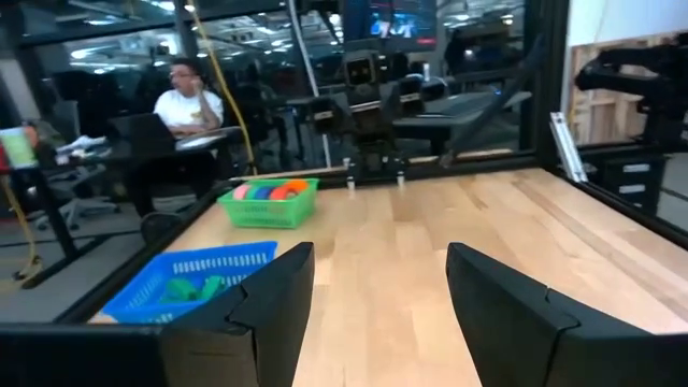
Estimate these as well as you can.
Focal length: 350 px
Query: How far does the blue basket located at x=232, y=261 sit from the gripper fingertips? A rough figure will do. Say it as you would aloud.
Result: Thirty-six centimetres
